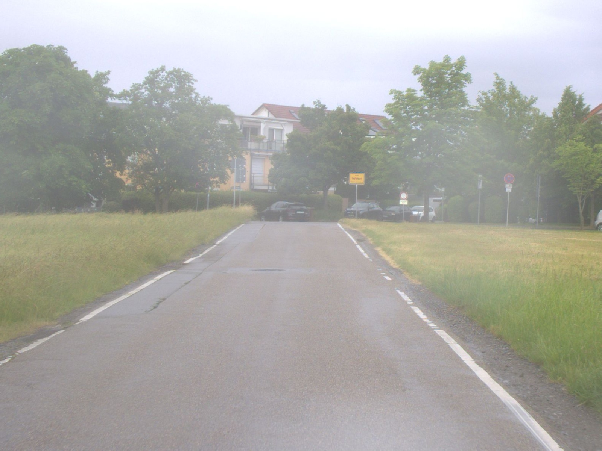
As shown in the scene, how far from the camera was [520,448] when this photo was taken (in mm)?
8167

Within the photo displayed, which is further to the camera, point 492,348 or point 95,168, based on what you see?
point 95,168

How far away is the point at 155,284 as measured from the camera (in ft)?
75.1

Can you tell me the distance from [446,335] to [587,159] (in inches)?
2336

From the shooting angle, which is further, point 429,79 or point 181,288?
point 429,79

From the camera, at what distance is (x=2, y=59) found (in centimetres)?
7802

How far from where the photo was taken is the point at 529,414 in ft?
31.4

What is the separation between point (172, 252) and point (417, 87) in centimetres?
4629

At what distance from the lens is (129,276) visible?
24.3 meters

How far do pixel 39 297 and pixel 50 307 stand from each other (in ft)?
2.80

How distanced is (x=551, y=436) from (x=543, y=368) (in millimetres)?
3702

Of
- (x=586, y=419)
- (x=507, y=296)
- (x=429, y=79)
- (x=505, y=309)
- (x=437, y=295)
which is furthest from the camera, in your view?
(x=429, y=79)

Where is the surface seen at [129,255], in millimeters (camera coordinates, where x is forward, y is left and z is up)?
(24252, 3217, -559)

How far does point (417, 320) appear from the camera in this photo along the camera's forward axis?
55.7 ft

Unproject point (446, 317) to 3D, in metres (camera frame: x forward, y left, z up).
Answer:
(17.88, -2.01, -1.27)

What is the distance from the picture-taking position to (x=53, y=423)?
8.84 metres

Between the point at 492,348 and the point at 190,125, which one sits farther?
the point at 190,125

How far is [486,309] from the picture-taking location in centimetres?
1749

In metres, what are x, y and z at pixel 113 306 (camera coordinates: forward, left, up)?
(18.45, 2.68, -1.15)

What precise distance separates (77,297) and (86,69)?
2352 inches

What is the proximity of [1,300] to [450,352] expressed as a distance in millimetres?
5818

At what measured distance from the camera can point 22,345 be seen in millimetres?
14377

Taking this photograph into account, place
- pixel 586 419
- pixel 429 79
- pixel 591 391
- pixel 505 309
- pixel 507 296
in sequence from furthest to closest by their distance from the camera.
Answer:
pixel 429 79 > pixel 507 296 > pixel 505 309 > pixel 591 391 > pixel 586 419
